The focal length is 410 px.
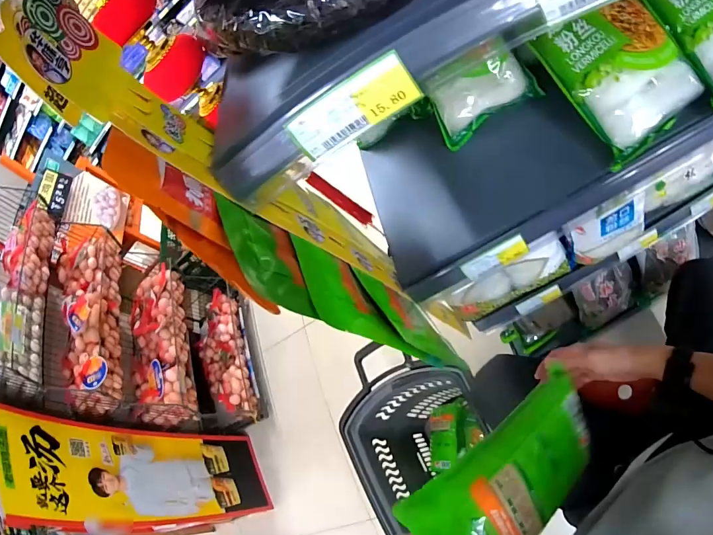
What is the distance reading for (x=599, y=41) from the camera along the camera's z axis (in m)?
0.348

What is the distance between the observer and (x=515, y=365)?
0.783 m

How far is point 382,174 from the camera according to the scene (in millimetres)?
596

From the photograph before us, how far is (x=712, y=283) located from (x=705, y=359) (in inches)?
14.44

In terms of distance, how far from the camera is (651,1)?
1.091ft

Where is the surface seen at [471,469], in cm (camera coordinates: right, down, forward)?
(8.2, 16.7, 29.4)

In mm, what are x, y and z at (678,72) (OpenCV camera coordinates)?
(361, -233, 322)

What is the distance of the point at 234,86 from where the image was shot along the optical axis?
1.056ft

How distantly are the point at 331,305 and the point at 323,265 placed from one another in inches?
1.81

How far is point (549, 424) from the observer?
0.334m

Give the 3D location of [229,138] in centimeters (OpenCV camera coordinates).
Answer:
(-9.9, -9.0, 28.1)

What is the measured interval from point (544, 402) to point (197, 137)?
0.389 metres

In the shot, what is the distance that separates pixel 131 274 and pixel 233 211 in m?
2.179

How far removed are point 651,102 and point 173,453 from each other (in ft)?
5.607

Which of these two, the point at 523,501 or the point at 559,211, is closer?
the point at 523,501

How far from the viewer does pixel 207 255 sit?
0.261m

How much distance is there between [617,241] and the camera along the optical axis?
21.54 inches

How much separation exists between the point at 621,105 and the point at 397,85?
11.81 inches

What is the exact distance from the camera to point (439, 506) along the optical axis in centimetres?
28.0
